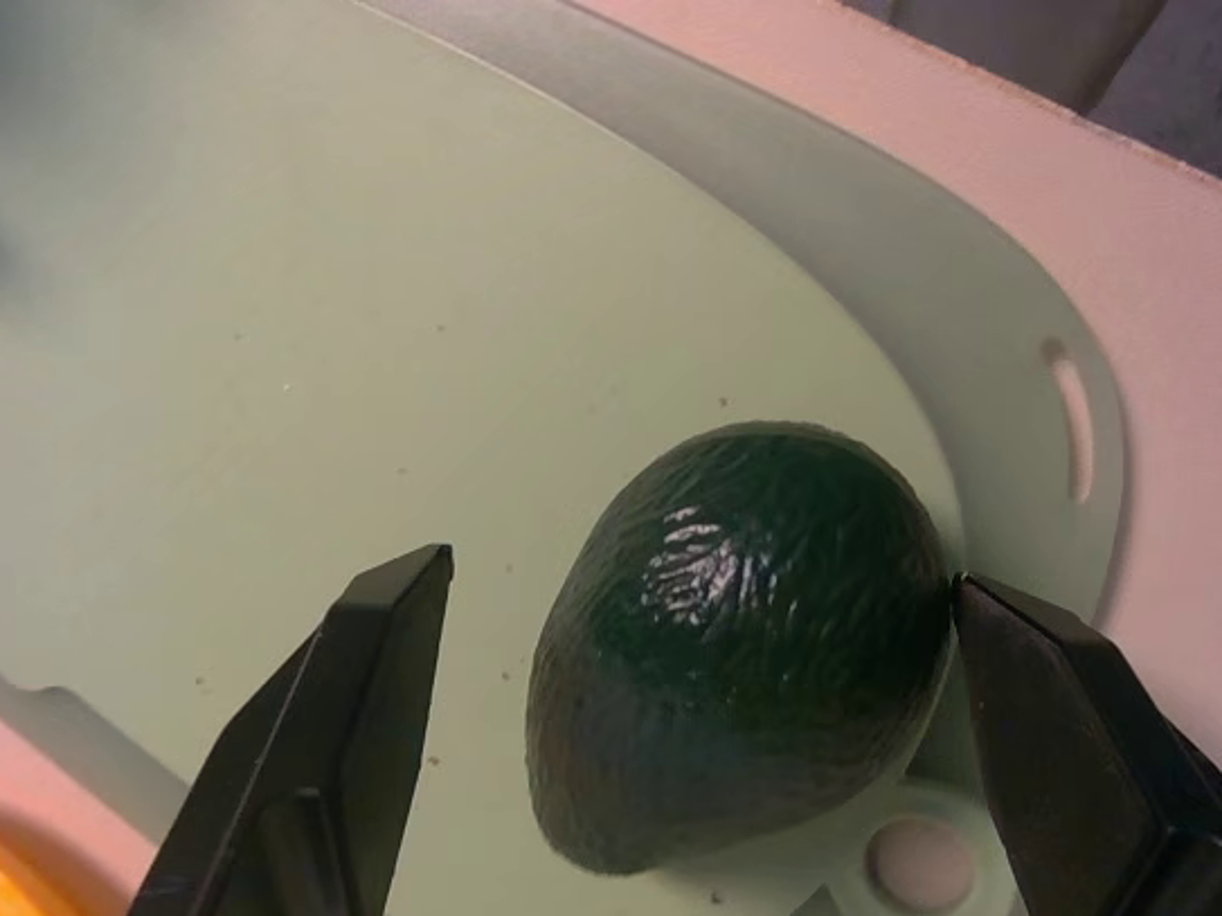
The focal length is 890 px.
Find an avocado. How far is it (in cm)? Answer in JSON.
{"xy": [741, 658], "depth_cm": 10.3}
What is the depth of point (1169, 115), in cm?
82.5
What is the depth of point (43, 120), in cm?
22.3
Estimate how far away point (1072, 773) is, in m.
0.092
